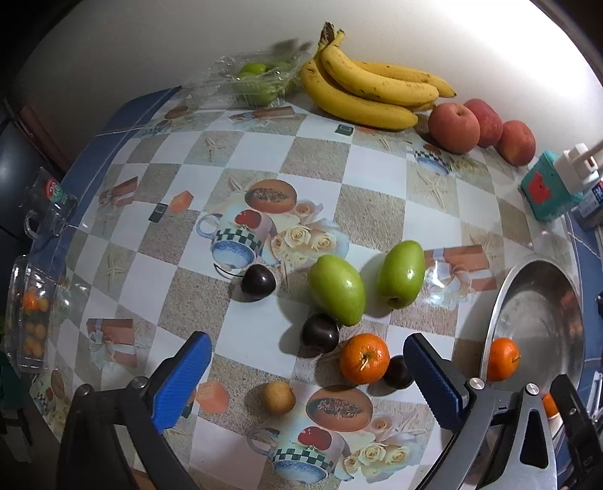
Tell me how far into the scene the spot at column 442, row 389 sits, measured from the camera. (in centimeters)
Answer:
6.7 centimeters.
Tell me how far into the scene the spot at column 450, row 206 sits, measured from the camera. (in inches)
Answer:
8.1 inches.
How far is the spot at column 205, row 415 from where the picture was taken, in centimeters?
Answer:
15.2 centimeters.
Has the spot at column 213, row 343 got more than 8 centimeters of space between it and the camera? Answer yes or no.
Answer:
Yes.
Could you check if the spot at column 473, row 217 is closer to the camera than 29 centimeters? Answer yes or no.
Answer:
Yes.
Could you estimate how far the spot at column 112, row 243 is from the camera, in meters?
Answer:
0.214 meters.
